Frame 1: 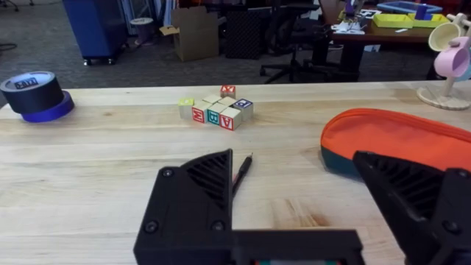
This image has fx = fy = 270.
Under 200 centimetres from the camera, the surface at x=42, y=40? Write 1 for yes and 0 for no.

0

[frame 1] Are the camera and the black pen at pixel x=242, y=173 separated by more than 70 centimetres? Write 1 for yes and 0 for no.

0

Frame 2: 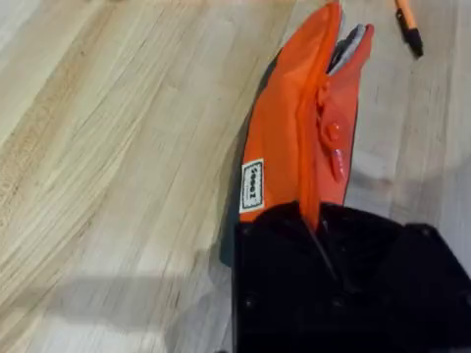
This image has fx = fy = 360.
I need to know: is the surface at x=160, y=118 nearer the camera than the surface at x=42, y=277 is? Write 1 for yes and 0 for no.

0

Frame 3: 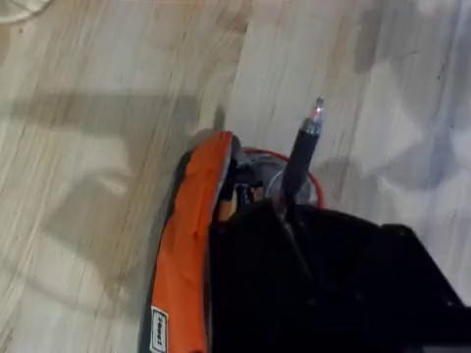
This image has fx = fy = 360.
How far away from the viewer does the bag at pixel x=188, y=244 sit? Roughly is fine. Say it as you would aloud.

Twenty-three centimetres.

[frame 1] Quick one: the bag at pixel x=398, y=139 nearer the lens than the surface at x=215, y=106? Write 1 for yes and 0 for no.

1

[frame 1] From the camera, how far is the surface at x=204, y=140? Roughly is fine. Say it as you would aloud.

Forty-eight centimetres.

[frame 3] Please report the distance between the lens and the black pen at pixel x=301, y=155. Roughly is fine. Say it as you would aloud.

Twenty centimetres.

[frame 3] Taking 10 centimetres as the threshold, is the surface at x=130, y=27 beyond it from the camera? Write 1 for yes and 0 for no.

1

